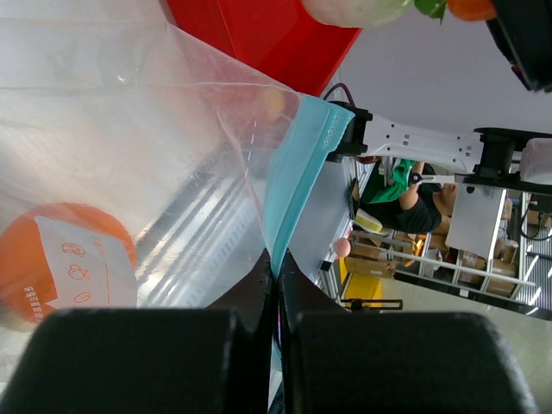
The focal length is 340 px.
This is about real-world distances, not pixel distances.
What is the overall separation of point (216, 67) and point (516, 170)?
1.343 feet

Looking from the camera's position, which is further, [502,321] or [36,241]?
[502,321]

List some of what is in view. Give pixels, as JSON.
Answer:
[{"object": "zipper", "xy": [297, 164]}]

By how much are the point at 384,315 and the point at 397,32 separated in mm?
763

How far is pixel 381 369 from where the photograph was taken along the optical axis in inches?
1.20

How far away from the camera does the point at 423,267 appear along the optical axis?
3.83 m

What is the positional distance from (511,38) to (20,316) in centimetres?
39.8

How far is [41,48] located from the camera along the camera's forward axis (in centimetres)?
25.2

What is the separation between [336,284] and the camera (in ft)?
3.27

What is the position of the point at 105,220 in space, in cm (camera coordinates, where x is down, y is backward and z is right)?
(1.6, -32.3, -16.5)

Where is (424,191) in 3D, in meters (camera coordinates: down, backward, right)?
(-0.072, -1.812, 0.797)

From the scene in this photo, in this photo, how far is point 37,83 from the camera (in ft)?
0.83

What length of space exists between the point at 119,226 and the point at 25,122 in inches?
4.90

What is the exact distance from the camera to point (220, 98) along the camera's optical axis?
0.42 m

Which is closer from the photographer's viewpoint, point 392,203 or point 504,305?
point 392,203

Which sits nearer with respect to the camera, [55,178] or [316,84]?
[55,178]

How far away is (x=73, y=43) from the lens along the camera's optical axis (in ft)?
0.89

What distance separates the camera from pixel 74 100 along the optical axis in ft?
0.92
